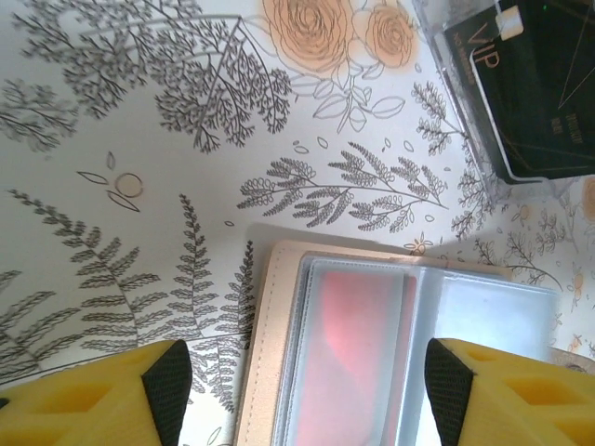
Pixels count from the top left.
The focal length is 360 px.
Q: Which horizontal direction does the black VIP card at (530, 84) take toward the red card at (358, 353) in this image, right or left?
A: left
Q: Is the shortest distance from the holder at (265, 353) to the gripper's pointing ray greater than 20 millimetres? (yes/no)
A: yes
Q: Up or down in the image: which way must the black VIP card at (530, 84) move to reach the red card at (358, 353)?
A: down
